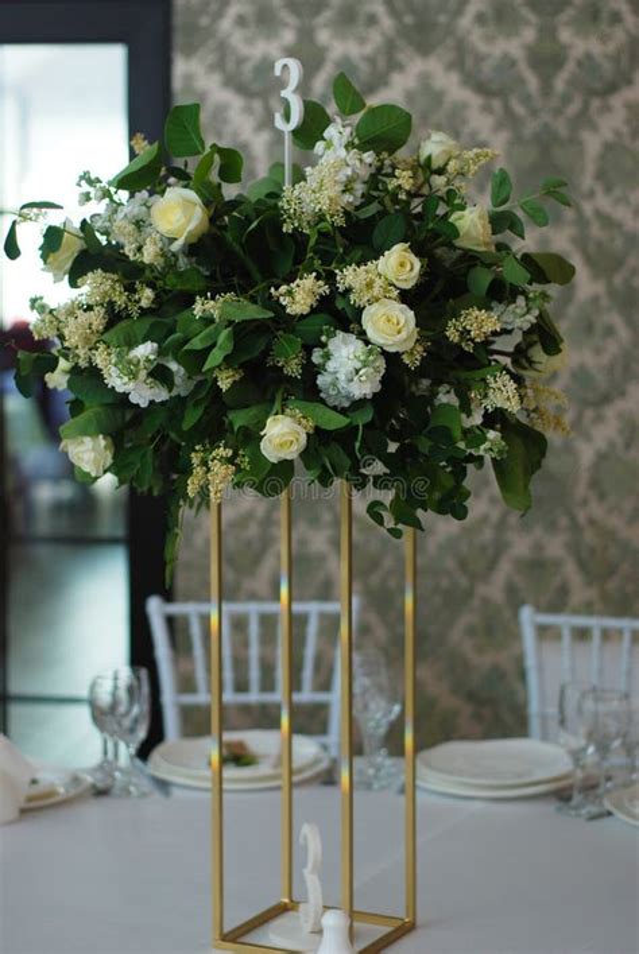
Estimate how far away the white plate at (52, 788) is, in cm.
239.6
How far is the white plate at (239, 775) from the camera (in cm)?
247.5
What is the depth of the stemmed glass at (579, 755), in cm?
233.2
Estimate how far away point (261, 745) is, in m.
2.621
